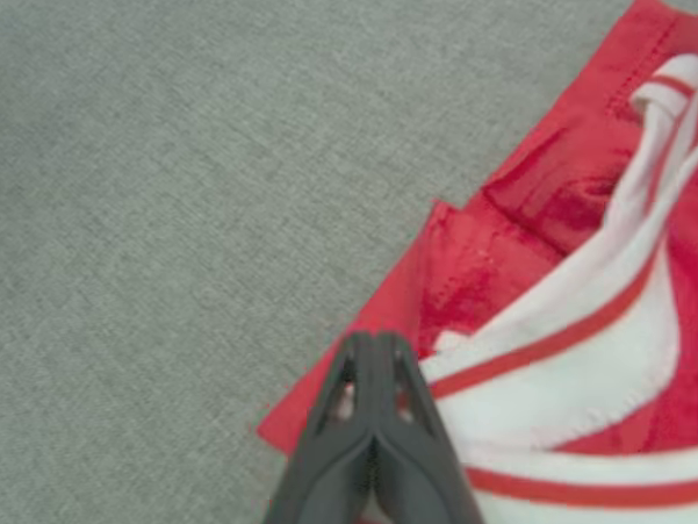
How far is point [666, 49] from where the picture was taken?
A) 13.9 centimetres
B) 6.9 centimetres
A) 13.9 centimetres
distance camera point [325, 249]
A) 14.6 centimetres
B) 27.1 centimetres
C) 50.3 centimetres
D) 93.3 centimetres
A) 14.6 centimetres
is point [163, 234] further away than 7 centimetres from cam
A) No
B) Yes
B) Yes
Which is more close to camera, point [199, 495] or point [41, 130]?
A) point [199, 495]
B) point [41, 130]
A) point [199, 495]
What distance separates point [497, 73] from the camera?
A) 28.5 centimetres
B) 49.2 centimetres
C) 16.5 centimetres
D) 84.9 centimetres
C) 16.5 centimetres
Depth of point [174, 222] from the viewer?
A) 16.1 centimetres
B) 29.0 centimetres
A) 16.1 centimetres
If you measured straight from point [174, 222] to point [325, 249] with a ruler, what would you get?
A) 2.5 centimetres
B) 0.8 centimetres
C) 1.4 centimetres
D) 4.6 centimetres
D) 4.6 centimetres
